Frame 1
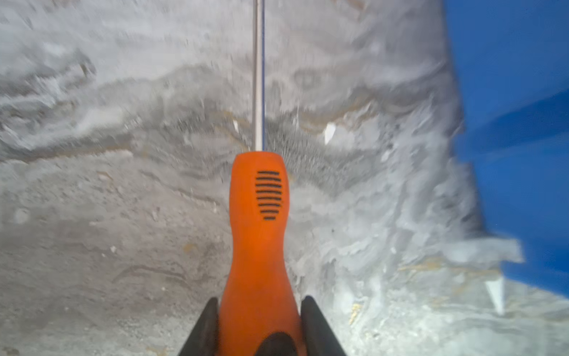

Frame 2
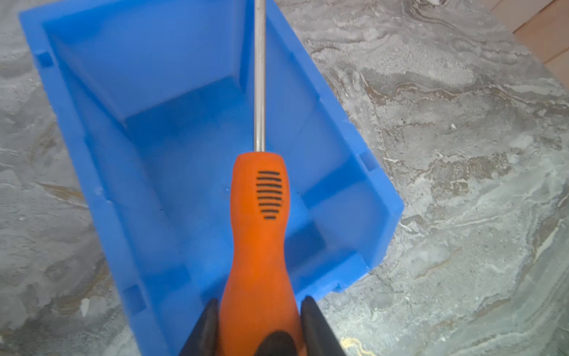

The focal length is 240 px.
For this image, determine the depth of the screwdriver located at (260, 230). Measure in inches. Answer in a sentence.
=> From the lens, the screwdriver located at (260, 230) is about 3.5 inches away.
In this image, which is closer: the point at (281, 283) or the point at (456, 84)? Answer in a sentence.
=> Of the point at (281, 283) and the point at (456, 84), nearest the camera position is the point at (281, 283).
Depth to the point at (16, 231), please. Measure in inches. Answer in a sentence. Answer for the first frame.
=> The photo places the point at (16, 231) at a depth of 5.6 inches.
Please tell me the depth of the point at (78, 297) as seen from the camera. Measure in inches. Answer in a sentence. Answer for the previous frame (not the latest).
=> The distance between the lens and the point at (78, 297) is 5.5 inches.
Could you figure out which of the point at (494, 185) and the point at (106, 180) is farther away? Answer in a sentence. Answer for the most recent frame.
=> Between the point at (494, 185) and the point at (106, 180), the one lying at greater depth is the point at (494, 185).
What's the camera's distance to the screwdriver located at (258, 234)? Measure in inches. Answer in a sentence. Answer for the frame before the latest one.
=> Along the camera's viewing axis, the screwdriver located at (258, 234) is 3.2 inches out.
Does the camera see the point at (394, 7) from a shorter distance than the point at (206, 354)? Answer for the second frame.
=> No
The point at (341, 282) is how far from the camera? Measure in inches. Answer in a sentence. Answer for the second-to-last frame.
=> The camera is separated from the point at (341, 282) by 5.8 inches.
